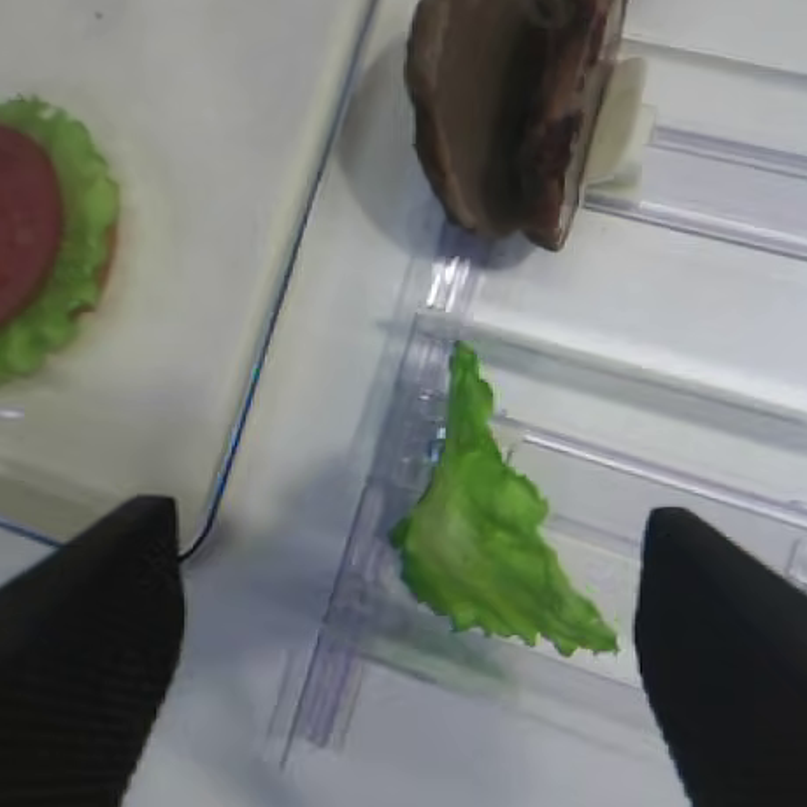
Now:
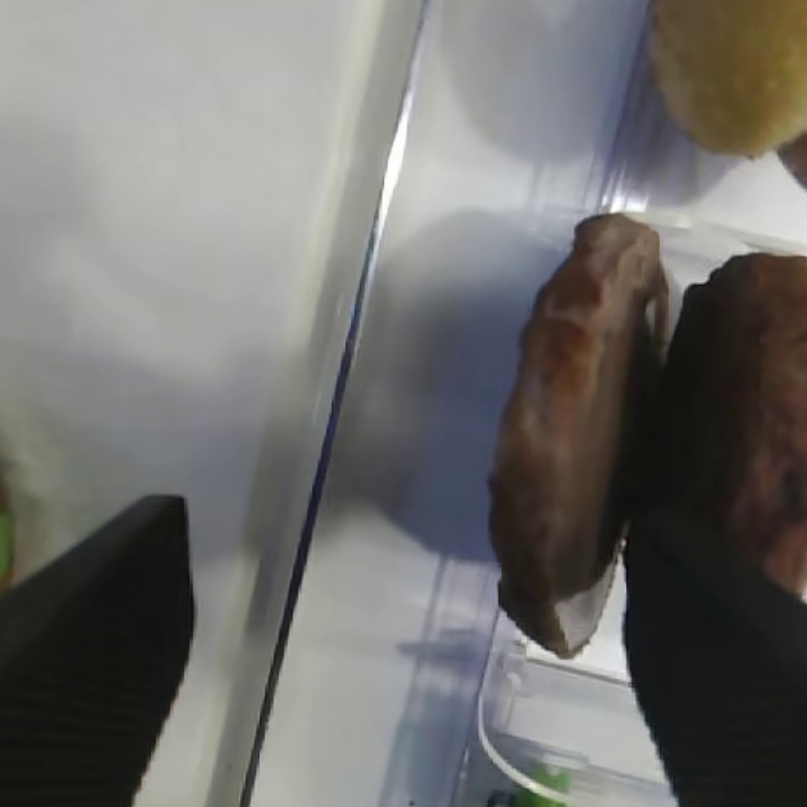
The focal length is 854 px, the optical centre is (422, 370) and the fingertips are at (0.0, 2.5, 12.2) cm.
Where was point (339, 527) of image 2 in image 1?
[337, 219]
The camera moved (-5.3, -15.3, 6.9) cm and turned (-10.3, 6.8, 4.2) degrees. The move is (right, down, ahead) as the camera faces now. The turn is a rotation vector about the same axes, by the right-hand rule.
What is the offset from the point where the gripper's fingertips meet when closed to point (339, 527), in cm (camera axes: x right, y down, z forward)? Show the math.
Match in image 1: (337, 219)
Lens distortion: small
Corrected for the turn = (337, 219) rotated by (10.3, -6.8, -4.2) degrees = (208, 60)
Shift in y = 60 − 527 = -467 px
Pixels from centre = 60 − 370 = -310 px
Depth = (focal length × move down − pixels from centre × move ahead) ÷ shift = (854 × (-15.3) − (-310) × 6.9) ÷ (-467) = (-13066.2 − (-2139)) ÷ (-467) = -10927.2 ÷ (-467) = 23.4 cm
Right of the camera = (x − centre x) × depth ÷ focal length = (339 − 422) × 23.4 ÷ 854 = -2.3 cm
Down from the camera = (y − centre y) × depth ÷ focal length = (527 − 370) × 23.4 ÷ 854 = 4.3 cm
From the fingertips = (right, down, depth) − fingertips = (-2.3, 4.3, 23.4) − (0.0, 2.5, 12.2) = (-2.3, 1.8, 11.2) cm
Would closing now pinch that exact spot? no
